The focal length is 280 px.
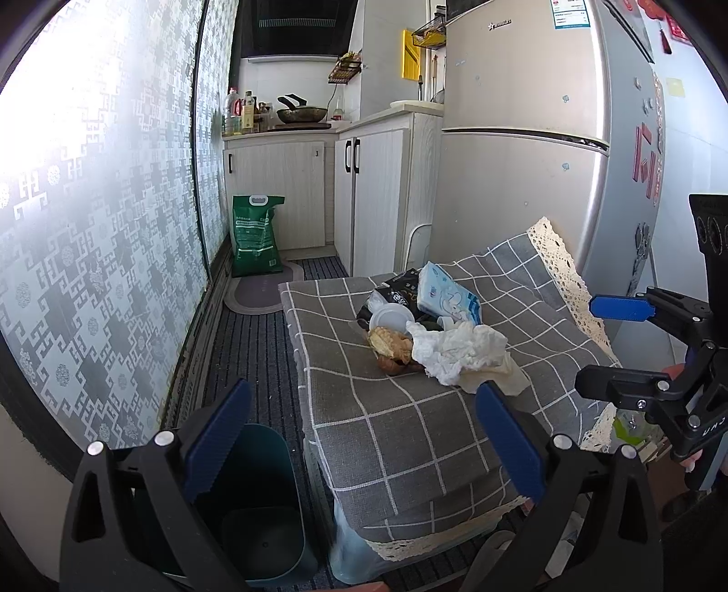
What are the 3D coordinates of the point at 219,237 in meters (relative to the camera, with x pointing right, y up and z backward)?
(-0.763, 0.346, -1.333)

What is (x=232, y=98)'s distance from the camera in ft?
3.379

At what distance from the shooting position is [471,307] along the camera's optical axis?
0.908ft

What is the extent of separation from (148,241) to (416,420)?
2.139ft

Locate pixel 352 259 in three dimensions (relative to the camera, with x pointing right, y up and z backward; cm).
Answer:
(-3.9, 17.9, -117.5)

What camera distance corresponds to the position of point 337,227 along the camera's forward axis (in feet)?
4.670

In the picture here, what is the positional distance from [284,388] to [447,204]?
0.643 m

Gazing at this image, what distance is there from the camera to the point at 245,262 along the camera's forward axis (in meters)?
1.320

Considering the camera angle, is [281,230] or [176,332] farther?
[281,230]

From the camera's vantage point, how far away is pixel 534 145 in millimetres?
302

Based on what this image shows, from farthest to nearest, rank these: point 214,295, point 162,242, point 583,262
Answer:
point 214,295, point 162,242, point 583,262

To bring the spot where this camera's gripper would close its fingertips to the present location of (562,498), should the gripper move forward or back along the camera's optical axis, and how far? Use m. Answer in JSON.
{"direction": "back", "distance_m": 0.089}

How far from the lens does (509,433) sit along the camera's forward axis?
0.078 metres

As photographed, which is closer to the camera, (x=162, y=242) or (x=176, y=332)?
(x=162, y=242)

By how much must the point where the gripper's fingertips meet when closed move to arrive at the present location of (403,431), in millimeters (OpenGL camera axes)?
(25, -43, -24)

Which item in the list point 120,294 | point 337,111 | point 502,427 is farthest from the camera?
point 337,111

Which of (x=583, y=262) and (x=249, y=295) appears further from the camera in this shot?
(x=249, y=295)

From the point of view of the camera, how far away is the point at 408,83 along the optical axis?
1178 millimetres

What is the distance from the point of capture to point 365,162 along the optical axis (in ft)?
2.852

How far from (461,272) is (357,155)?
793mm

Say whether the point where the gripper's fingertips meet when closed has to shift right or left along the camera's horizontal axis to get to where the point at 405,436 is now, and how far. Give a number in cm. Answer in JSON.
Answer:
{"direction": "right", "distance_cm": 2.6}

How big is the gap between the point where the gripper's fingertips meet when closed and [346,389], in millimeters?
58

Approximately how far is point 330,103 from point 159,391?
72.77 inches

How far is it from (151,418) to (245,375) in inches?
15.07

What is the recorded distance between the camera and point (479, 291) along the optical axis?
0.332 m

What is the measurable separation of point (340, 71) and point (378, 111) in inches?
13.79

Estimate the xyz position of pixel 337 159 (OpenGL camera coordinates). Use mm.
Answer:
(-117, 699, -1251)
